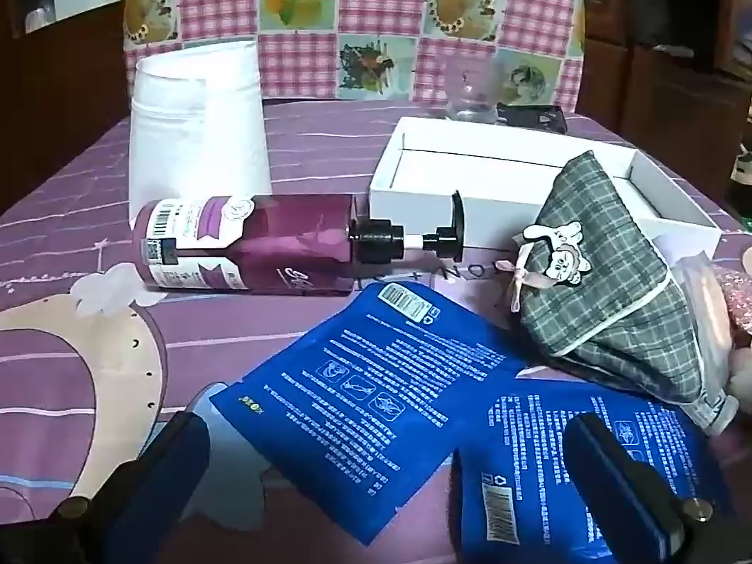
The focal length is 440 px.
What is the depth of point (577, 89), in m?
0.650
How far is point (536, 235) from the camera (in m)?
0.196
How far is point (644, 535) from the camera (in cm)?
6.0
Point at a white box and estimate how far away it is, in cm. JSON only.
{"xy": [502, 171], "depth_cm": 41.1}
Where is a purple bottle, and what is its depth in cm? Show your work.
Location: (266, 245)
Edge pixels: (298, 194), (299, 293)
Size in pixels = √((299 - 298)² + (293 - 194)²) = 99 px
Actual size ≈ 5.5 cm
Distance = focal length · actual size / size in pixels = 440 · 5.5 / 99 = 24.4 cm
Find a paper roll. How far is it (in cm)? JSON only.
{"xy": [195, 107], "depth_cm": 22.2}
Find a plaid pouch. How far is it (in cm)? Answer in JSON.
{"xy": [624, 324], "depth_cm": 17.2}
